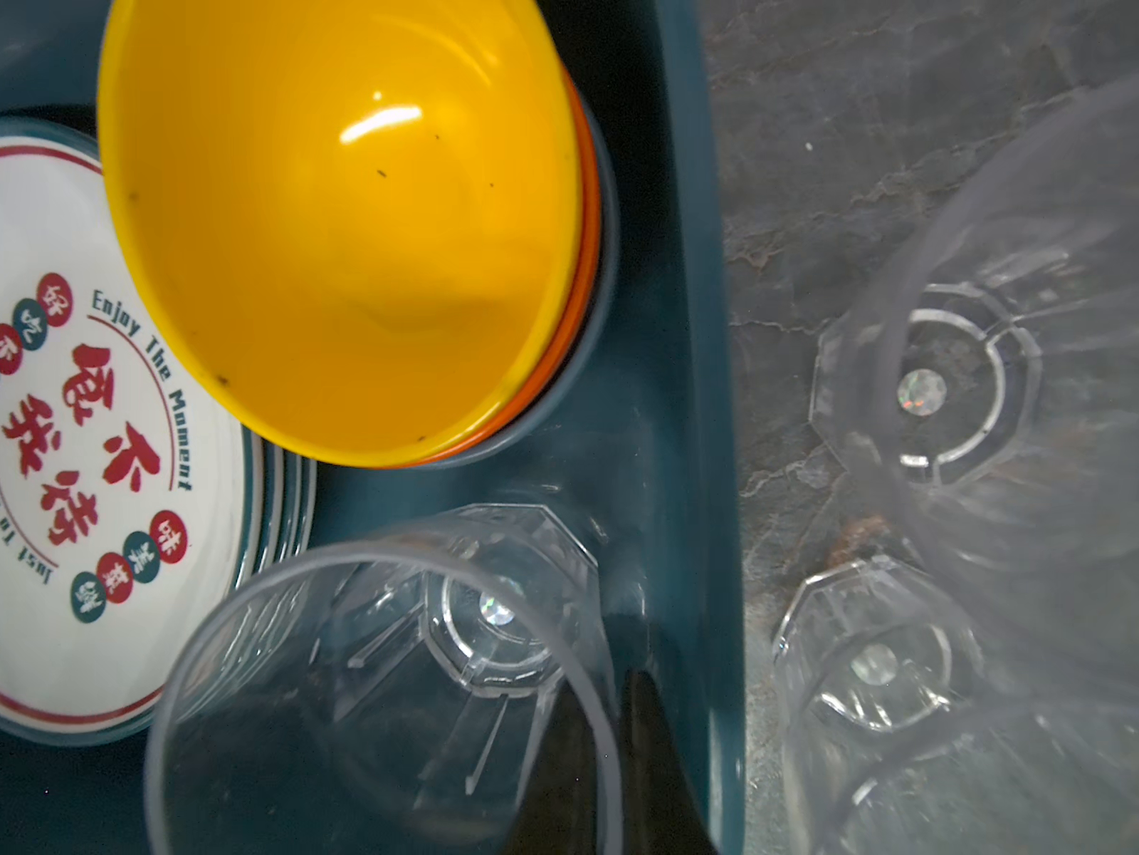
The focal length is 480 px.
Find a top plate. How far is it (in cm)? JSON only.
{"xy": [89, 455], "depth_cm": 18.2}
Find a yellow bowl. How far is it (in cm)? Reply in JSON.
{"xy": [341, 162], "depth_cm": 12.7}
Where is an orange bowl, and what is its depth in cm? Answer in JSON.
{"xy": [587, 262], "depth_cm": 10.5}
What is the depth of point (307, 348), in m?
0.13
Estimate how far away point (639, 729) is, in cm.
7.6
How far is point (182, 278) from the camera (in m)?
0.12
